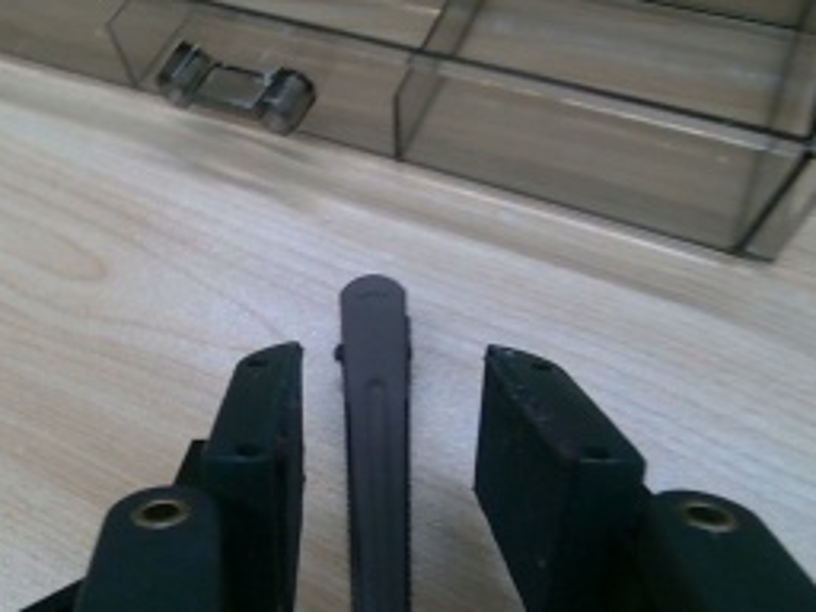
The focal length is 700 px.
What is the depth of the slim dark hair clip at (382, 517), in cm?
11.5
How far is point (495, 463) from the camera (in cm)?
9.3
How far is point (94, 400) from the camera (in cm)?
13.7
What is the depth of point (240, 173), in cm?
16.0
